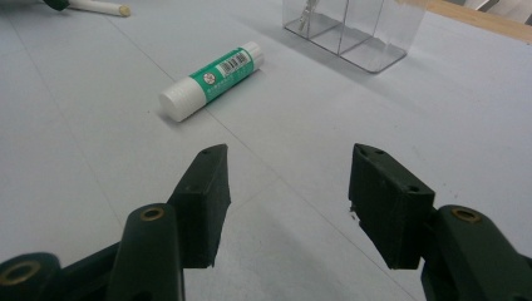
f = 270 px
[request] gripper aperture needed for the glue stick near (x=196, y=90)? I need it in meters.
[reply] 0.023 m.
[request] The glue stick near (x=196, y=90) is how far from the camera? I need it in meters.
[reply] 0.204 m.
